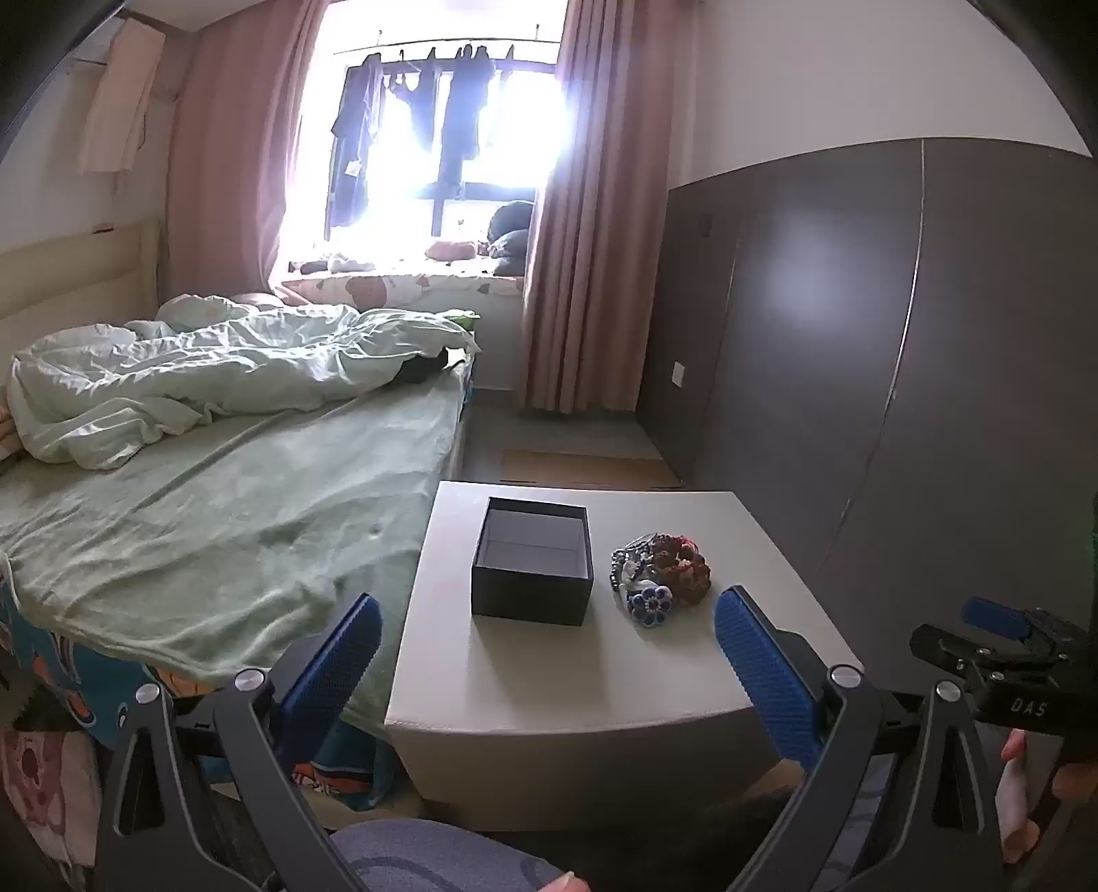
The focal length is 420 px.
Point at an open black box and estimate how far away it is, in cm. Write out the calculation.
Pixel: (532, 570)
Edge pixels: (475, 555), (592, 568)
Span in pixels = sqrt((592 - 475)**2 + (568 - 555)**2) = 118 px
True span ~ 10.4 cm
Distance = focal length * true span / span in pixels = 420 * 10.4 / 118 = 37.0 cm
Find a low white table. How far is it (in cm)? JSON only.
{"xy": [550, 673], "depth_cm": 31.8}
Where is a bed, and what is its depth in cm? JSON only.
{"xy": [206, 493], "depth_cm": 45.2}
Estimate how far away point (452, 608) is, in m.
0.369
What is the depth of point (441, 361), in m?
1.031
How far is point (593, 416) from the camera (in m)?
2.133
